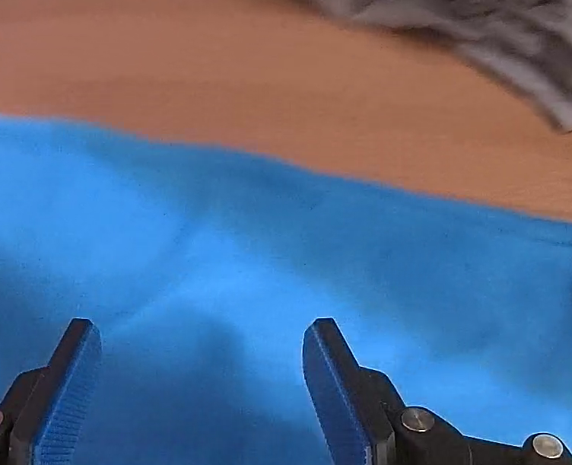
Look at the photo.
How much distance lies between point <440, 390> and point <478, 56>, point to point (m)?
0.199
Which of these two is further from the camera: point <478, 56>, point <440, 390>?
point <478, 56>
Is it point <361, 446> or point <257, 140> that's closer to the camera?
point <361, 446>
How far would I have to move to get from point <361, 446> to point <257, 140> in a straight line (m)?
0.173
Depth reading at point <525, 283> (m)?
0.178
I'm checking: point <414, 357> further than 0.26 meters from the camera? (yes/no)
no
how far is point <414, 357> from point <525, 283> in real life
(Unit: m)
0.060
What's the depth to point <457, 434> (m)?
0.078
